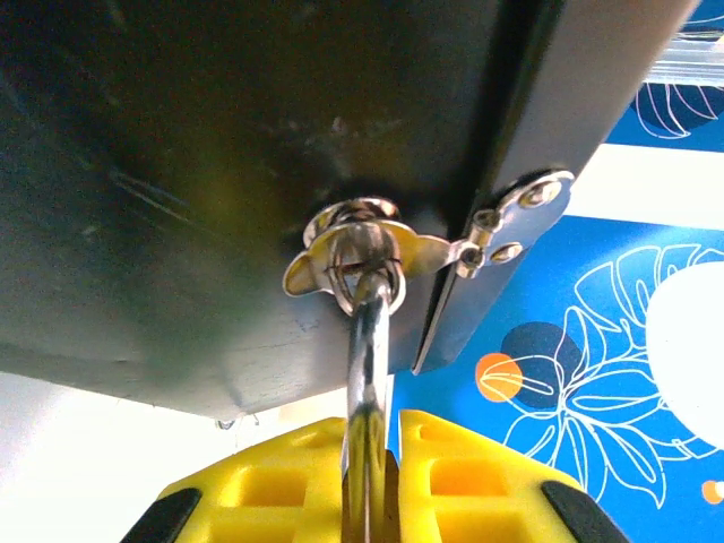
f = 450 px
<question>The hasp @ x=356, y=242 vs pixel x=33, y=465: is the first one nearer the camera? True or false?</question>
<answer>True.</answer>
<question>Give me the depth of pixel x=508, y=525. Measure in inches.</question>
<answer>Approx. 2.3 inches.</answer>
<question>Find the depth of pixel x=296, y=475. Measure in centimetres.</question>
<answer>Approx. 6.9 centimetres.</answer>
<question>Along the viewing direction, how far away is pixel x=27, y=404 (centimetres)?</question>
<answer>Approx. 15.3 centimetres.</answer>
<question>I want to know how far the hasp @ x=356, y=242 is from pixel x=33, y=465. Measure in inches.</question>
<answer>Approx. 6.5 inches.</answer>
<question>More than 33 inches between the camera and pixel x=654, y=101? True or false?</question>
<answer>False.</answer>
